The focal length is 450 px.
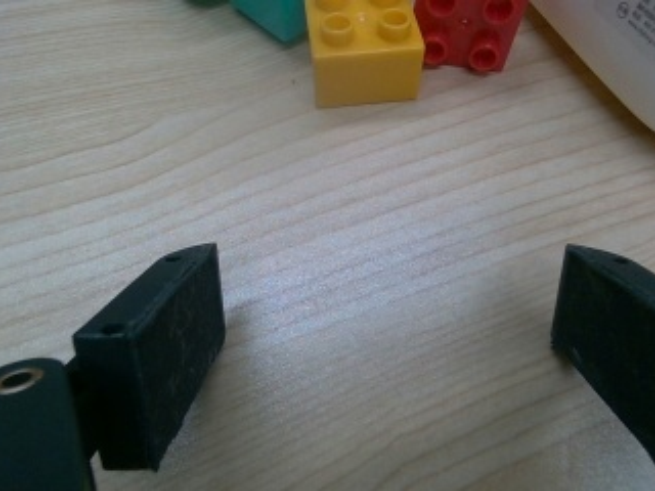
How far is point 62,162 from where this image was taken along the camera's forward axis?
5.13 inches

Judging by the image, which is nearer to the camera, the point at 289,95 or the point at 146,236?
the point at 146,236

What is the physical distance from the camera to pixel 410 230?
115mm

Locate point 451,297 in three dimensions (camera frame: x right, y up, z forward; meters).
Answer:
(0.030, -0.013, 0.106)

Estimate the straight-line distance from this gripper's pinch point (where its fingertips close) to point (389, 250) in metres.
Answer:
0.006

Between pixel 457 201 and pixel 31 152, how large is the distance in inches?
4.84

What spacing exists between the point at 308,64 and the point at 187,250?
0.089m

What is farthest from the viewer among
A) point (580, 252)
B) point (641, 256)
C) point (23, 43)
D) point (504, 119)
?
point (23, 43)

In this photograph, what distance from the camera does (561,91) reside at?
0.139 m

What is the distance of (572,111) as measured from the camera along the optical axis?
134mm

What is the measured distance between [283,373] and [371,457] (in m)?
0.025

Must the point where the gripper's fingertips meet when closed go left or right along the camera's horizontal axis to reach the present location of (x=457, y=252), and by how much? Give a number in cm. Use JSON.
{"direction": "right", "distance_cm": 1.9}

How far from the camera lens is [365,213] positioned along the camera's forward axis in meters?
0.118

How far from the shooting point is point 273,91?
142 mm

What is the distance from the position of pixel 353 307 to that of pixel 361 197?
1.26 inches

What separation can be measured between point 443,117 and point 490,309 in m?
0.062

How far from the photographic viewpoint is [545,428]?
3.58 inches

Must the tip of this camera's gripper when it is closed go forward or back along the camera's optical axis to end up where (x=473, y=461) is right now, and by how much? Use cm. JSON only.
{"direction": "back", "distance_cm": 2.4}

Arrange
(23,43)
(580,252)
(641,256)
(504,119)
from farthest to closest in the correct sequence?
(23,43) → (504,119) → (641,256) → (580,252)

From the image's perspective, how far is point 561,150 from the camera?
0.127 meters

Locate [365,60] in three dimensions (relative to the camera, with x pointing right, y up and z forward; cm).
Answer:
(1.1, 5.2, 12.3)

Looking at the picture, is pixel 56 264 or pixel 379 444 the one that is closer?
pixel 379 444

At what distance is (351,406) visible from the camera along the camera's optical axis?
0.312 feet

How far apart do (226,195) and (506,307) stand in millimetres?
78

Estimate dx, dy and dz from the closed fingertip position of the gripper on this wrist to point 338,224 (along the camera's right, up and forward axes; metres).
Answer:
(-0.011, 0.013, 0.004)

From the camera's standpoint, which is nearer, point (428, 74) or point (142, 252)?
point (142, 252)

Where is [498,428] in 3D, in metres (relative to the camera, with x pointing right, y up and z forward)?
(0.036, -0.039, 0.091)
